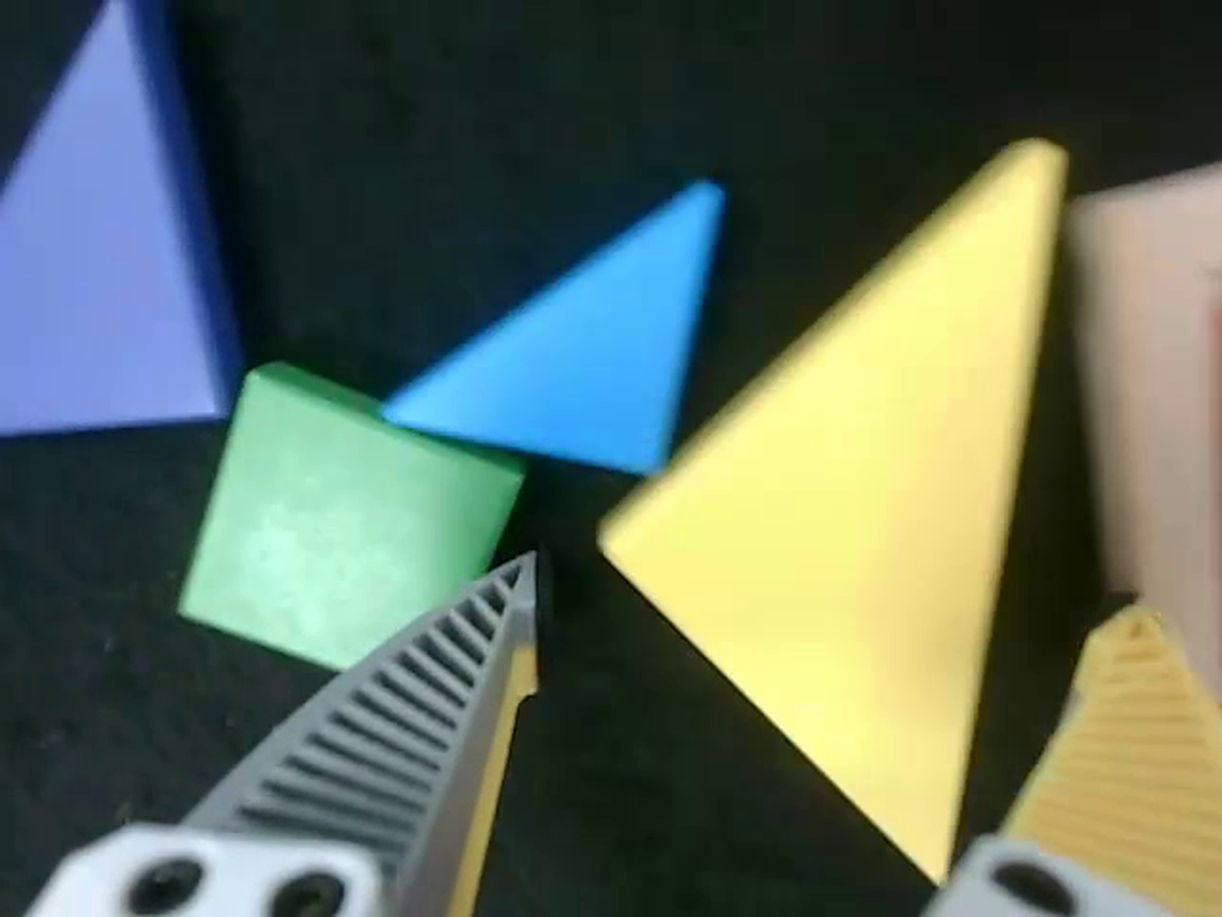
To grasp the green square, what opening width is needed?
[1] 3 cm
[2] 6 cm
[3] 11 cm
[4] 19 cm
1
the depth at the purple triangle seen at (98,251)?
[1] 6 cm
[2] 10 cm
2
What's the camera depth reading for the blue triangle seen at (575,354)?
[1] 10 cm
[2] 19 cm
1
